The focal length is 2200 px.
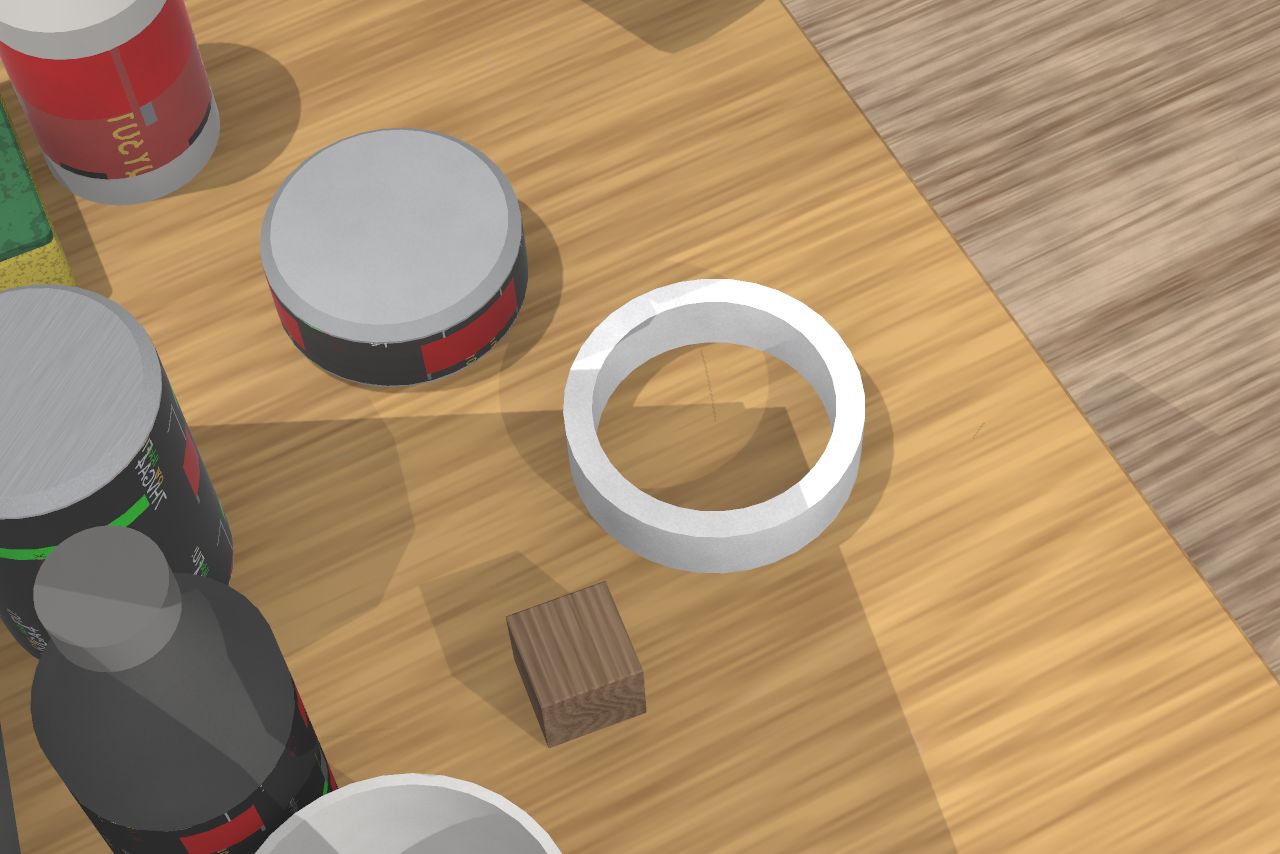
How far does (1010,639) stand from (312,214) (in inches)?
10.22

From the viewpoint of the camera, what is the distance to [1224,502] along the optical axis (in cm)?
164.6

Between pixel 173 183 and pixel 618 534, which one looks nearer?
pixel 618 534

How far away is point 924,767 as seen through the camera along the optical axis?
25.39 inches

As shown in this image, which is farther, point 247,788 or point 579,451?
point 579,451

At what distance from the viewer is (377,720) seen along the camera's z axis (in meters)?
0.658

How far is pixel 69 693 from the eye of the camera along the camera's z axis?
503 millimetres

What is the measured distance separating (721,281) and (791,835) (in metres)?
0.180

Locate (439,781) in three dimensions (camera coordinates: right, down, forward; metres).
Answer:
(-0.051, 0.090, 0.556)

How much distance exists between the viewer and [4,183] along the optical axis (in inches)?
28.18

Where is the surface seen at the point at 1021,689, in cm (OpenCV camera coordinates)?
(11.4, 7.8, 65.6)

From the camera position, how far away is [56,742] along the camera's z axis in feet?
1.692

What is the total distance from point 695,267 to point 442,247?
89 mm

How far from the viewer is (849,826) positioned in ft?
2.089

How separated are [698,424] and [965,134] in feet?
3.856

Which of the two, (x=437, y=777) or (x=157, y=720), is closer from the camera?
(x=157, y=720)

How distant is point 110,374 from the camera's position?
0.593 metres

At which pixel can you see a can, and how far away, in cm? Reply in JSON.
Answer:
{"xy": [92, 446], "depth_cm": 58.2}
